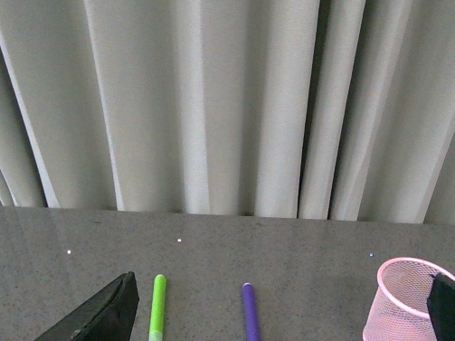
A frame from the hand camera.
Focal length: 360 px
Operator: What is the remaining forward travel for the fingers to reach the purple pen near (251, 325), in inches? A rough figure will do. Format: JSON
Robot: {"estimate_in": 9}
